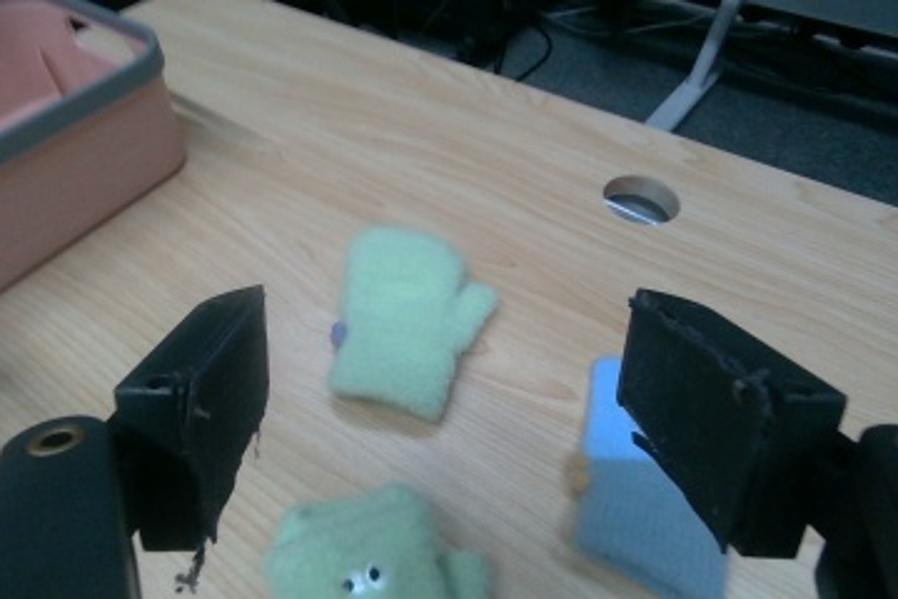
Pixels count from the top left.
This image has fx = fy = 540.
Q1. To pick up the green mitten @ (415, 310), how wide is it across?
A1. about 7.2 cm

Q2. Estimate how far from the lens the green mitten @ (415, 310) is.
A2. about 28.7 cm

